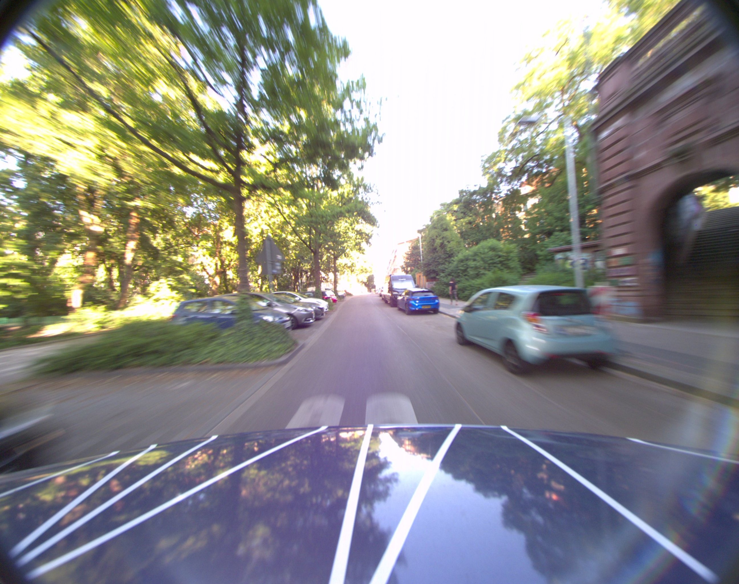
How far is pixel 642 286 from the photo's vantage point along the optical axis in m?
7.30

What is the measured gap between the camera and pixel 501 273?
16.1 m

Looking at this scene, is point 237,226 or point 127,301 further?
point 127,301

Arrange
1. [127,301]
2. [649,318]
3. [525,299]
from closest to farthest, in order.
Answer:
[525,299] < [649,318] < [127,301]

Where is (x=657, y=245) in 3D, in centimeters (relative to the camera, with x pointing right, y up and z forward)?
(815, 141, 738)

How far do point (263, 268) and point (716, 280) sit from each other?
1451cm

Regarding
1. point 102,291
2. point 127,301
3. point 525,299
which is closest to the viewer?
point 525,299

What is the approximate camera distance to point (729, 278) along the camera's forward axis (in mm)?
8687

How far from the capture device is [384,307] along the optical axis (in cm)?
2043

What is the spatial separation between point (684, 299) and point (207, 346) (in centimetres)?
1476

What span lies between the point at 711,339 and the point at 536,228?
59.8ft

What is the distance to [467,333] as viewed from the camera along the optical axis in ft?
20.2

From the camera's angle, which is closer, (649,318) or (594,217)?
(649,318)

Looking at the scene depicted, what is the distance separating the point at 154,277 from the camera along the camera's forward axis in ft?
57.8

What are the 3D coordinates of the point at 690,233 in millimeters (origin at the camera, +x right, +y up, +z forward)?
(14676, 2833, 11907)

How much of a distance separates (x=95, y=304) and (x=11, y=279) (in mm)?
5528

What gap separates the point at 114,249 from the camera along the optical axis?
749 inches

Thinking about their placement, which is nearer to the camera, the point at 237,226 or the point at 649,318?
the point at 237,226

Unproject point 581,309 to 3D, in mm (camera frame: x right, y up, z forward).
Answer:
(3407, -243, 4193)

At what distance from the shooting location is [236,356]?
5638 mm

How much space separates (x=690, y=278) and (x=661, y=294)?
12.3ft

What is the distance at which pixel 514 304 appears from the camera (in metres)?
4.56

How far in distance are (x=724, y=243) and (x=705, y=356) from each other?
39.8 ft
